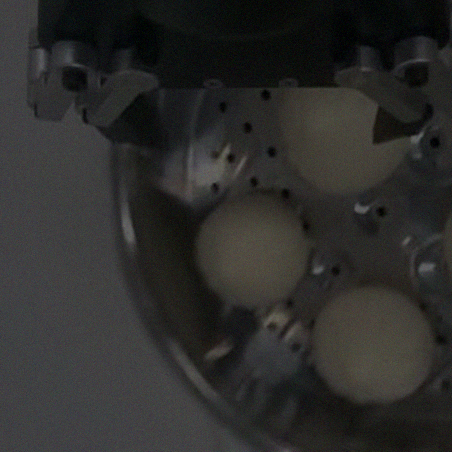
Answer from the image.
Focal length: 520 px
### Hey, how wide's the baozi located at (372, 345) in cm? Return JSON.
{"answer_cm": 7.5}

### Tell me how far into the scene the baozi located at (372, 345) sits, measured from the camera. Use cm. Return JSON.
{"answer_cm": 31.0}

